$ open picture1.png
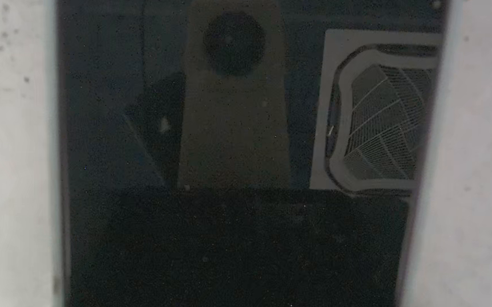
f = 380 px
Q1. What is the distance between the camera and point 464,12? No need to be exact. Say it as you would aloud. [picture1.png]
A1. seventy-five millimetres

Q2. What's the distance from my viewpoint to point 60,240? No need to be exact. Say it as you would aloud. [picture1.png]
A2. seventy-nine millimetres

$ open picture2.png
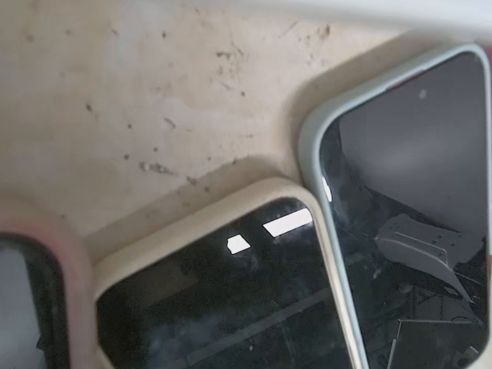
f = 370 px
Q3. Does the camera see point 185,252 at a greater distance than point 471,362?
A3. no

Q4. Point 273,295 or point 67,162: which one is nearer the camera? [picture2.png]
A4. point 67,162

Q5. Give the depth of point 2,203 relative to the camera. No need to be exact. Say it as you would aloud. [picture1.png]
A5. eighty-two millimetres

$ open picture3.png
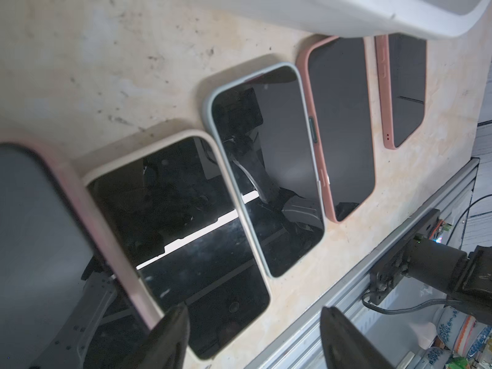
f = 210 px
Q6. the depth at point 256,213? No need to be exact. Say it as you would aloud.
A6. one hundred fifty millimetres

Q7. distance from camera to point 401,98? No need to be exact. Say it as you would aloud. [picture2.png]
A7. one hundred fifteen millimetres

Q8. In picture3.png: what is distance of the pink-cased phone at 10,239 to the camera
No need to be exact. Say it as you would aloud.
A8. eighty-six millimetres

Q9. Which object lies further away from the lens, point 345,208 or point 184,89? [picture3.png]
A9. point 345,208

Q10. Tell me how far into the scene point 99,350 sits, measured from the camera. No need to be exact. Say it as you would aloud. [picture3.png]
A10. one hundred twelve millimetres

